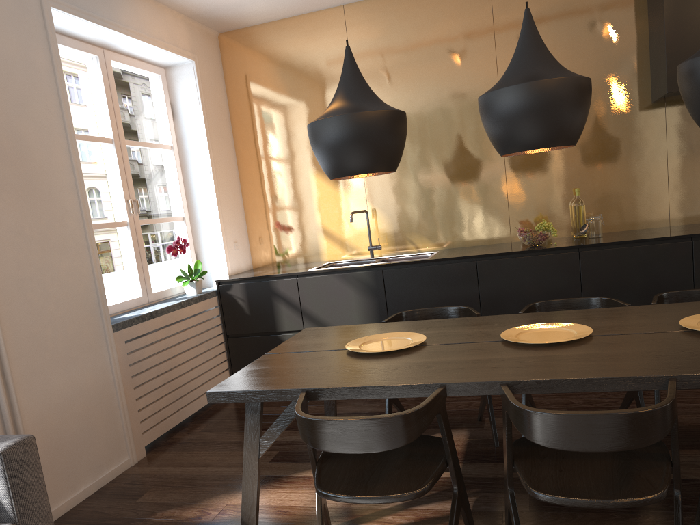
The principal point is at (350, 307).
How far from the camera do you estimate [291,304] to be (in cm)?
435

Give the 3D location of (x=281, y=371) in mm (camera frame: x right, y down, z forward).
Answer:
(-275, 255, 2424)

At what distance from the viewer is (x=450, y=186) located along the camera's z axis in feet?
15.0

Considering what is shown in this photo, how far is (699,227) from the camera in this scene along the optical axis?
12.6ft

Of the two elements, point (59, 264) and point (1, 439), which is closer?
point (1, 439)

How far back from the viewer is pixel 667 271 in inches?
143

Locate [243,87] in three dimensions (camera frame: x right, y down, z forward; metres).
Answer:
(-0.86, -1.77, 4.87)

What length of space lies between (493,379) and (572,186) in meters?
2.83

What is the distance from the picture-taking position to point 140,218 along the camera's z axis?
47927 millimetres

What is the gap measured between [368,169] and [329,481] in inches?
46.8

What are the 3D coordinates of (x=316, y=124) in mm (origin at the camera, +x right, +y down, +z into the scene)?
(-133, -721, 2371)

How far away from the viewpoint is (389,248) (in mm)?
4790

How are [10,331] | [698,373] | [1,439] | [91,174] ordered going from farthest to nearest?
[91,174]
[10,331]
[1,439]
[698,373]

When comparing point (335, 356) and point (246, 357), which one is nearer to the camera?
point (335, 356)

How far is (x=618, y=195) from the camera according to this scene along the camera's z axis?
4265mm

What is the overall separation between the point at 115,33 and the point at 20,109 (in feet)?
3.40

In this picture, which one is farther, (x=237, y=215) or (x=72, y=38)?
(x=237, y=215)

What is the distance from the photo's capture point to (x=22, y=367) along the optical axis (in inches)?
109

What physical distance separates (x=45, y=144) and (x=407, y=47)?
267cm

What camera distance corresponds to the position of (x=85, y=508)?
2.97m

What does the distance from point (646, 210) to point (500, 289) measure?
1.27 m

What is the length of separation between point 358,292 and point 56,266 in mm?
1927

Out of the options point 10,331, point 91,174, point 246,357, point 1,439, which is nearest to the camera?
point 1,439
